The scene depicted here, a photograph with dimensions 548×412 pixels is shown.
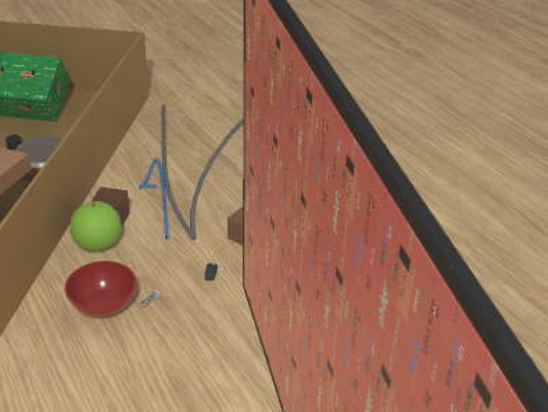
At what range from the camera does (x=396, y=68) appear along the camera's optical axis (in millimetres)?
1470

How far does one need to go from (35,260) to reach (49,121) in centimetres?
38.7

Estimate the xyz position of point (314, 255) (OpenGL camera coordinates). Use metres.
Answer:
(0.026, -0.033, -0.523)

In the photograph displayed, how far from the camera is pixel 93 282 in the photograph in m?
0.96

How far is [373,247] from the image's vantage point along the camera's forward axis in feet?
1.32

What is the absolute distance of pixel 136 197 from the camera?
112.3cm

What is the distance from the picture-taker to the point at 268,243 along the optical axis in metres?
0.67

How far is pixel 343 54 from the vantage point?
4.967ft

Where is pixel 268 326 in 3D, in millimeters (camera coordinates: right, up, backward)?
(-5, -108, -713)

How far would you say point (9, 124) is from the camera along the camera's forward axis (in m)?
1.27

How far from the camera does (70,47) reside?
4.364 feet

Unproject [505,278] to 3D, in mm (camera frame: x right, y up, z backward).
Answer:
(286, -89, -1005)

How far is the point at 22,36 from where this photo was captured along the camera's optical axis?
52.46 inches
